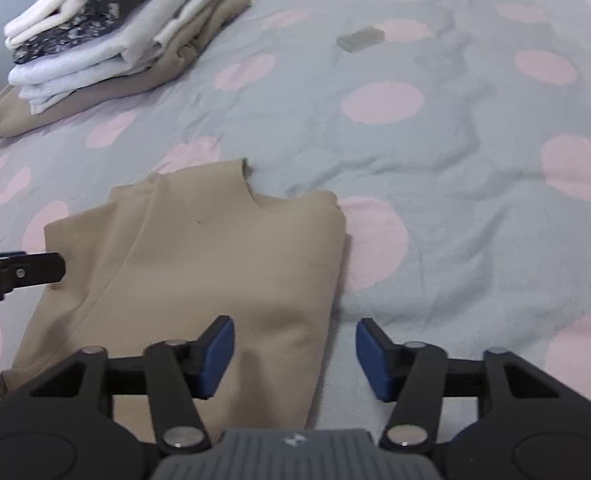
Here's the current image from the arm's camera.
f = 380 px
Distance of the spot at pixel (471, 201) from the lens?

~23.1 cm

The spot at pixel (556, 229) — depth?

~20.1 cm

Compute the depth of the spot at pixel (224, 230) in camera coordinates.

~24.9 cm

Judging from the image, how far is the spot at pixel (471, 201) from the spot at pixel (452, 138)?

~6.3 cm

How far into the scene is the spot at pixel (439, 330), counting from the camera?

~19.2 cm

